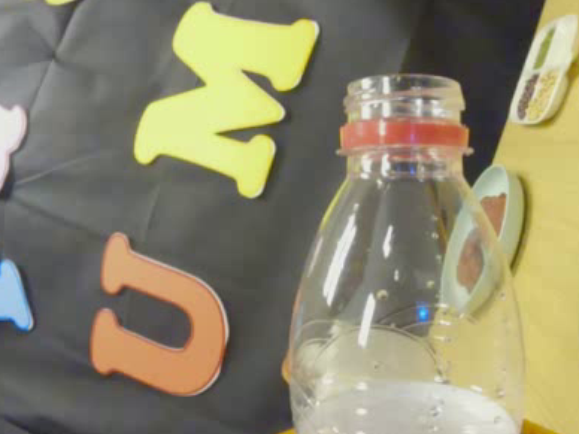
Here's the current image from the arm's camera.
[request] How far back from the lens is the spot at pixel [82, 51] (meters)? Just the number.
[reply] 0.915
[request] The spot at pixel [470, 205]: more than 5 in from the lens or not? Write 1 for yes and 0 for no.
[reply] 0
